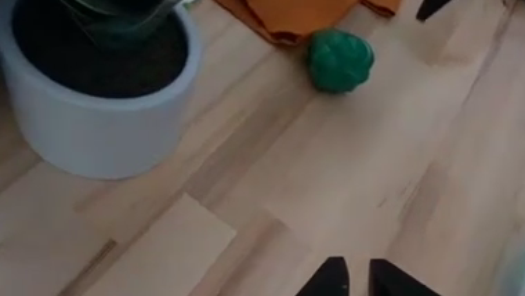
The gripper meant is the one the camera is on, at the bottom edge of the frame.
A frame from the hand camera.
Q1. How should I move — left/right, up/down — so the gripper aims at the white pot located at column 93, row 85?
A1. 4.6 inches left, 1.5 inches up

Q2. Tell me the along-axis distance from the gripper's tips to the white pot located at column 93, row 85.
A2. 4.7 inches

